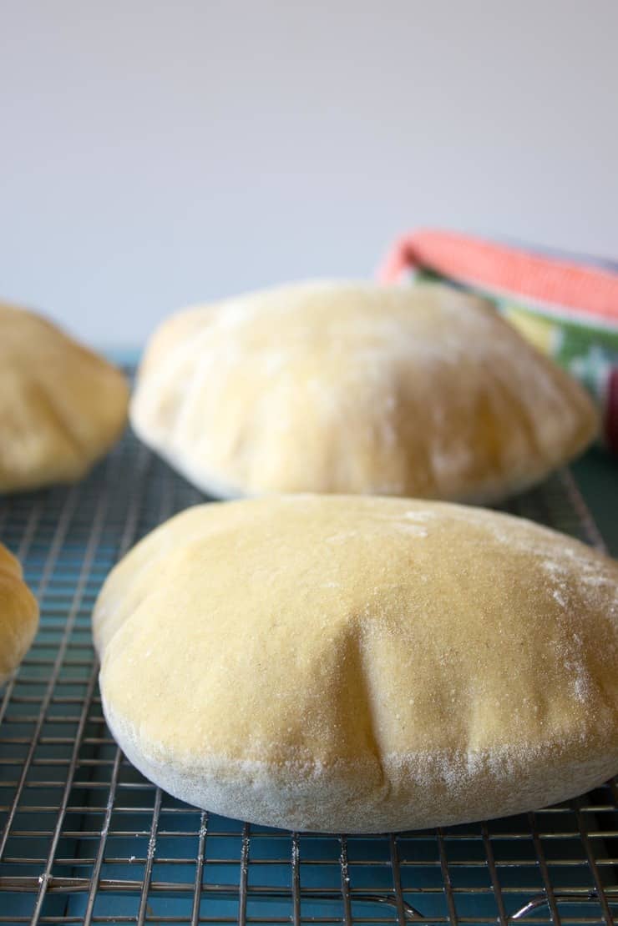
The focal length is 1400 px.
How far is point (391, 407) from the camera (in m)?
0.478
